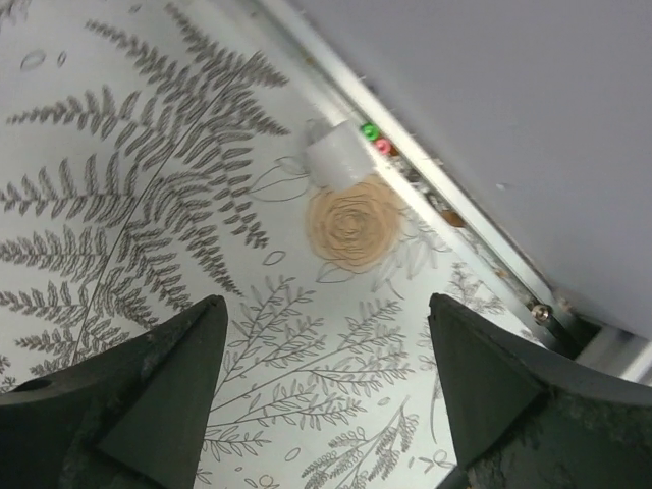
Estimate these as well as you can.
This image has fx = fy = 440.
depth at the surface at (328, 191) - 181 millimetres
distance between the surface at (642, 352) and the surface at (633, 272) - 68 millimetres
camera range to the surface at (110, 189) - 164 millimetres
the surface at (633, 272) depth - 191 millimetres
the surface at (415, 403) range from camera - 205 millimetres
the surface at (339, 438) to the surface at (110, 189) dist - 143 millimetres
